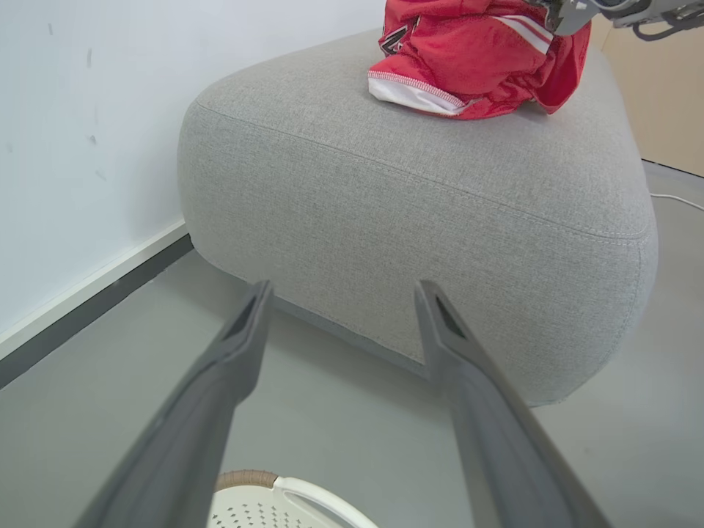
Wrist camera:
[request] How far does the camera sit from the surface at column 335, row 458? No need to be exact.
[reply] ~435 millimeters
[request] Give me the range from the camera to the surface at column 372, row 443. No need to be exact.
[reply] ~456 millimeters
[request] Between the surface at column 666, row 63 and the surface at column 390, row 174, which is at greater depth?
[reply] the surface at column 666, row 63
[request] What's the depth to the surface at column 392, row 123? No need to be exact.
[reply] ~365 millimeters
